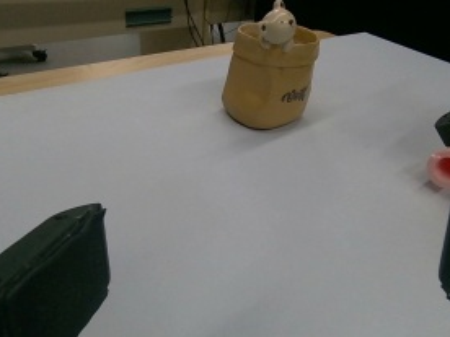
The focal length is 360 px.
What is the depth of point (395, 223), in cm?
25.1
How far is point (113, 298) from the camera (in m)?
0.181
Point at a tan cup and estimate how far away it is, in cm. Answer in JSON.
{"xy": [266, 93], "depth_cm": 30.7}
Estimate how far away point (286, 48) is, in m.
0.284
